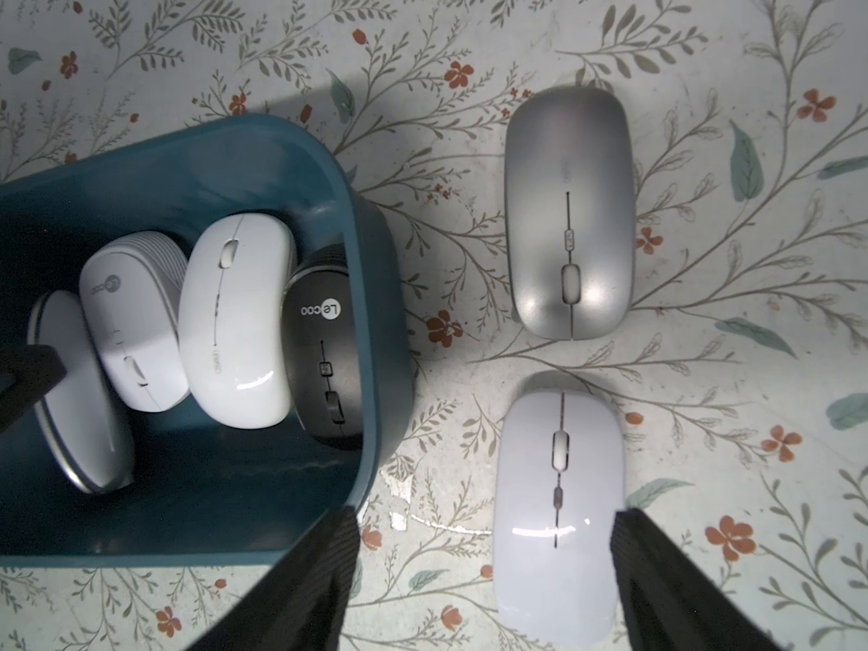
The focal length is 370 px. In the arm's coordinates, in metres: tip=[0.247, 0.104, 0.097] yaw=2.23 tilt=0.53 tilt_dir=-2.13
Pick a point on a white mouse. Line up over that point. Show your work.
White mouse: at (555, 506)
Going straight down, the gripper lands at: (521, 442)
Gap right in the picture ≈ 0.016 m
Gap up in the picture ≈ -0.024 m
Picture right, in the arm's axes = (cos(yaw), sin(yaw)) = (cos(2.23), sin(2.23)) = (-0.612, 0.790)
Picture up, in the arm's axes = (-sin(yaw), cos(yaw)) = (-0.790, -0.612)
Move = gap right × picture right + gap up × picture up = 0.016 × (-0.612, 0.790) + (-0.024) × (-0.790, -0.612) = (0.009, 0.027) m
Goal = tip + move = (0.247, 0.104) + (0.009, 0.027) = (0.256, 0.131) m
Length of the move = √(0.009² + 0.027²) = 0.028 m
Lined up to begin with (within 0.02 m)? 0.028 ≥ 0.02, so no
